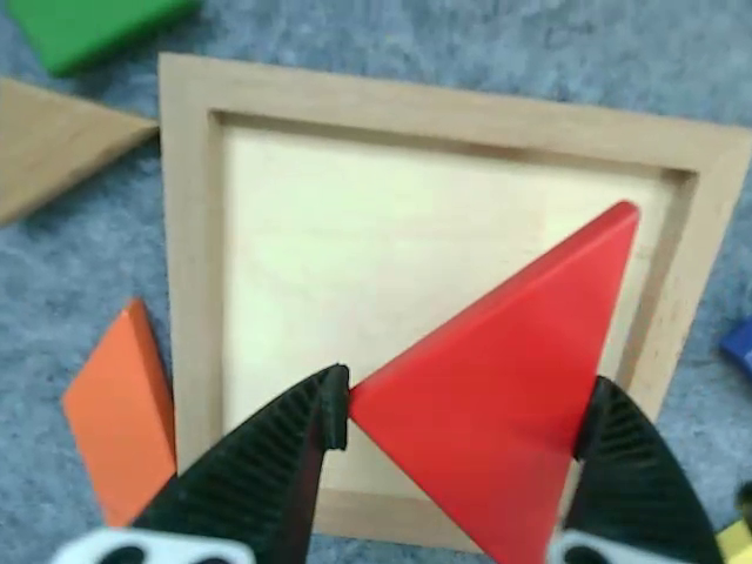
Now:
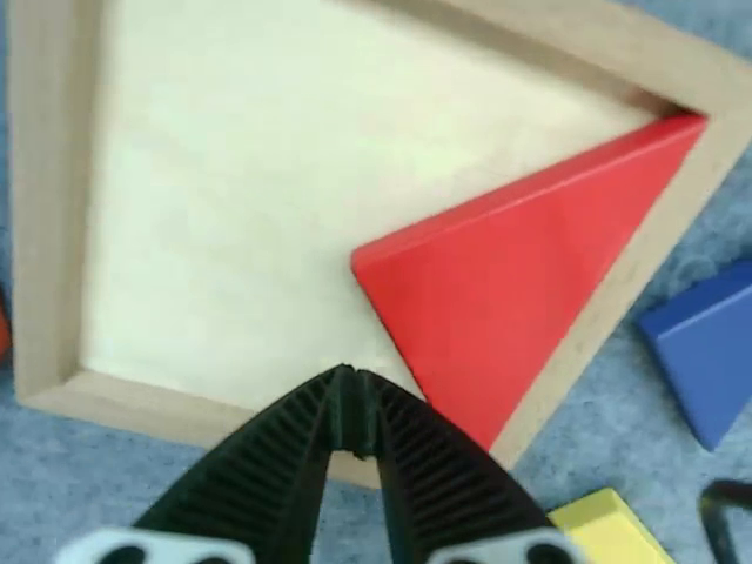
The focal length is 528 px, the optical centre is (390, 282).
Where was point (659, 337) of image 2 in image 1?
[747, 356]
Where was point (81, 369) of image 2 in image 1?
hidden
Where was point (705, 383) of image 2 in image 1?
out of view
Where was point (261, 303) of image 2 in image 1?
hidden
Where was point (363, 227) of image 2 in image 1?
[452, 307]
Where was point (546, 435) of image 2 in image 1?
hidden
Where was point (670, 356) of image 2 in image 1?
out of view
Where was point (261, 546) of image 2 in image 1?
on the gripper
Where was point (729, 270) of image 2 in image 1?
out of view
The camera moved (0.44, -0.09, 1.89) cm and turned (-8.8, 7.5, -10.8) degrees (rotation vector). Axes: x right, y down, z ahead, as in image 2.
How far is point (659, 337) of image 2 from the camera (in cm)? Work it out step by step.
Same point in image 1: (747, 356)
Lens distortion: small
Corrected for the turn = (747, 356) rotated by (8.8, -7.5, 10.8) degrees = (639, 326)
Shift in x = 639 - 659 = -20 px
Pixels from centre = 639 - 390 = 249 px
Depth = (focal length * move right - pixels from centre * move ahead) / shift = (528 * 0.44 - 249 * 1.89) / (-20) = (232.32 - 470.61) / (-20) = -238.29 / (-20) = 11.9 cm
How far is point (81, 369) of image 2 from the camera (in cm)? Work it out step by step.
Same point in image 1: hidden, so can't triangulate
Depth by eye ~ 13.1 cm
